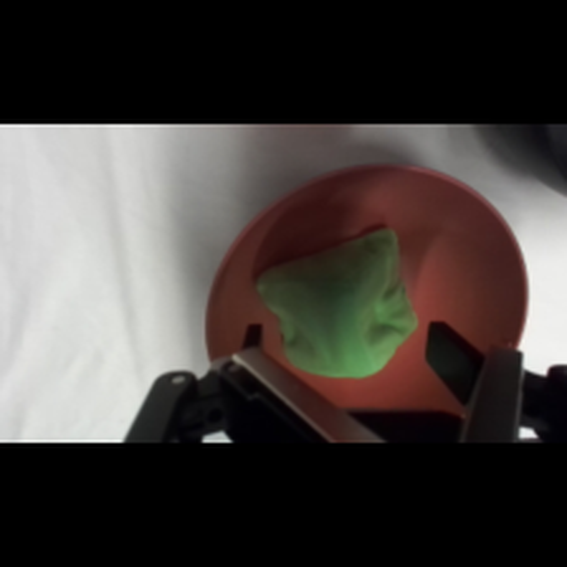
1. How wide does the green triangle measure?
The green triangle measures 89mm across.
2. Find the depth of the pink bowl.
The z-distance from the camera to the pink bowl is 170mm.
